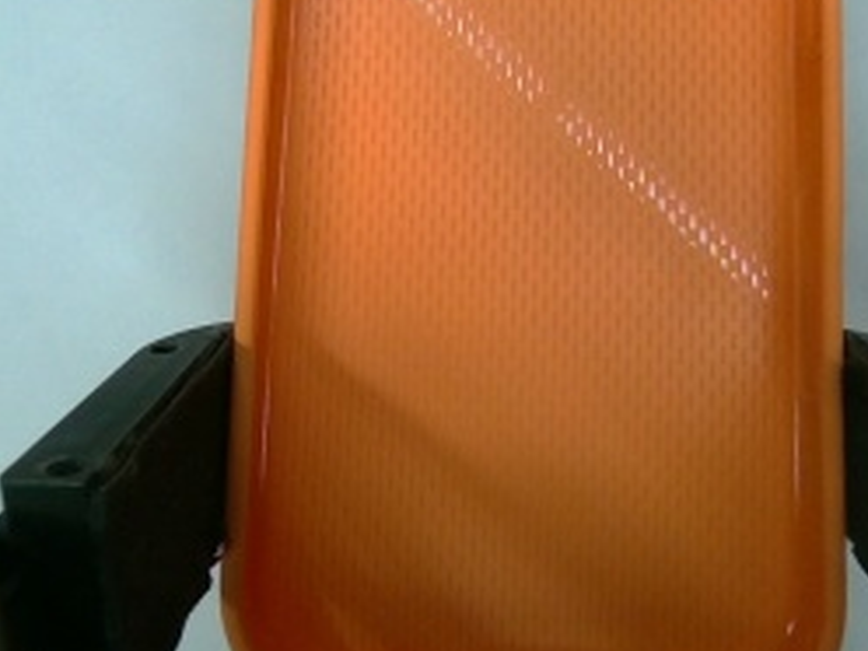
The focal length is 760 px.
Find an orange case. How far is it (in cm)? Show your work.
Pixel: (533, 530)
Edge pixels: (239, 308), (838, 308)
Size in pixels = 838 - 239 = 599 px
True size: about 6.7 cm
Depth = focal length * true size / size in pixels = 760 * 6.7 / 599 = 8.5 cm
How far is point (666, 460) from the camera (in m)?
0.088
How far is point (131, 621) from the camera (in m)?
0.064
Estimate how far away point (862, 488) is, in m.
0.082
